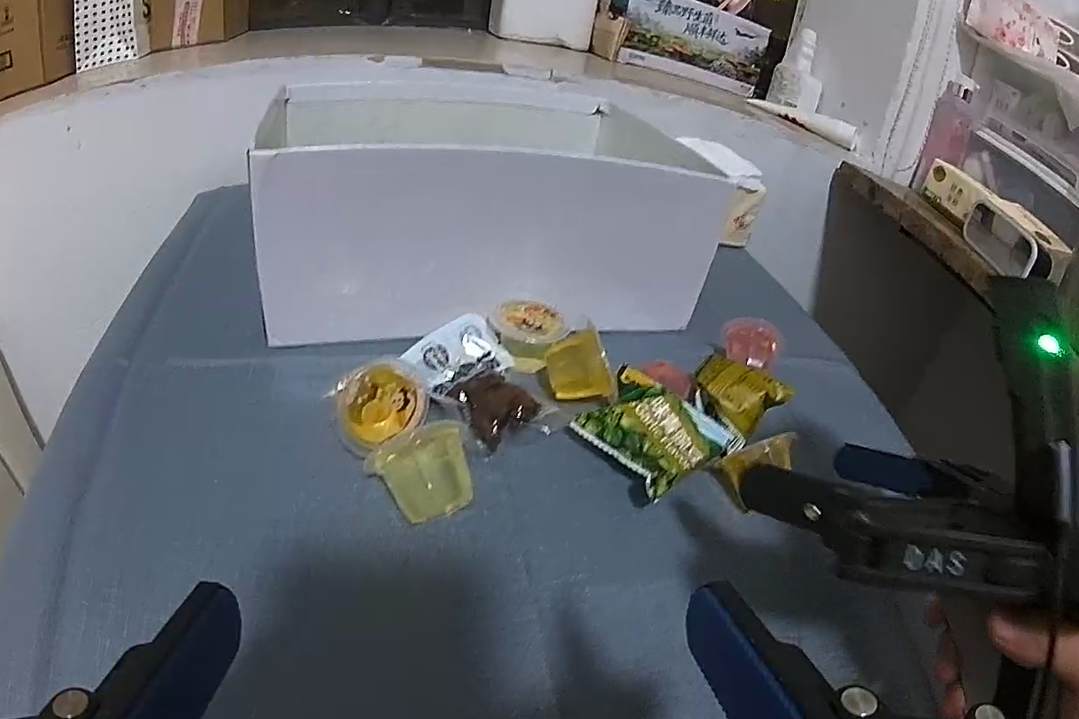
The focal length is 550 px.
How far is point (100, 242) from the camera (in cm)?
51.3
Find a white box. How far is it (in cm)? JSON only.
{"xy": [405, 208], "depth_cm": 25.8}
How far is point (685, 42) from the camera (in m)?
0.705
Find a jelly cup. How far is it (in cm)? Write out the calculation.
Location: (425, 472)
Endpoints: (406, 434), (445, 515)
Size in the image = sqrt((445 - 406)**2 + (515 - 434)**2) = 90 px
Physical size ~ 3.8 cm
Distance from the camera = focal length * physical size / size in the image = 550 * 3.8 / 90 = 23.2 cm
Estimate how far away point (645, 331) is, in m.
0.358
